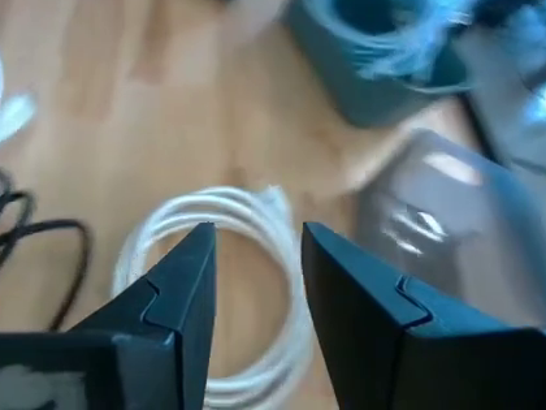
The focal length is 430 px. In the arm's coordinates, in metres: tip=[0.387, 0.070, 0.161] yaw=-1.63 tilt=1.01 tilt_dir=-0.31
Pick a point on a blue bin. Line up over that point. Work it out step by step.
Blue bin: at (345, 77)
Spot straight below the gripper: (139, 366)
Error right in the picture ≈ 0.165 m
Error up in the picture ≈ 0.269 m
Picture right, in the arm's axes = (cos(yaw), sin(yaw)) = (cos(-1.63), sin(-1.63)) = (-0.059, -0.998)
Picture up, in the arm's axes = (-sin(yaw), cos(yaw)) = (0.998, -0.059)
Move = error right × picture right + error up × picture up = 0.165 × (-0.059, -0.998) + 0.269 × (0.998, -0.059) = (0.259, -0.181) m
Target = tip + move = (0.387, 0.070) + (0.259, -0.181) = (0.646, -0.111) m
Length of the move = √(0.259² + (-0.181)²) = 0.316 m
Lined up to begin with (within 0.02 m)? 0.316 ≥ 0.02, so no
